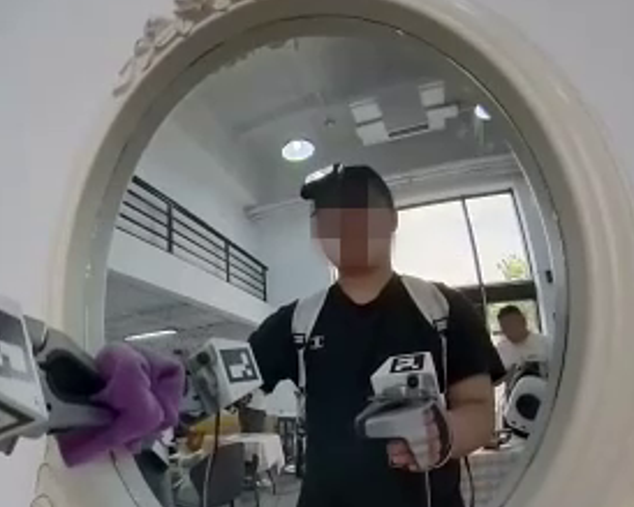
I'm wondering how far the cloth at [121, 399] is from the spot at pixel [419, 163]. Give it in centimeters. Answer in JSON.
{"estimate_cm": 644.0}
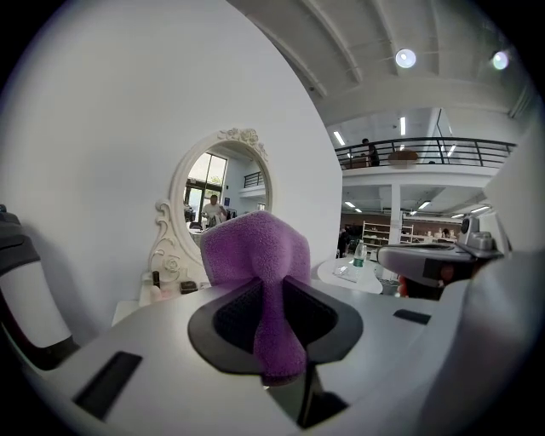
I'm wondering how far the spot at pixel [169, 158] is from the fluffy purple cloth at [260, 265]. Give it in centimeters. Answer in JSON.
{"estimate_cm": 49.2}
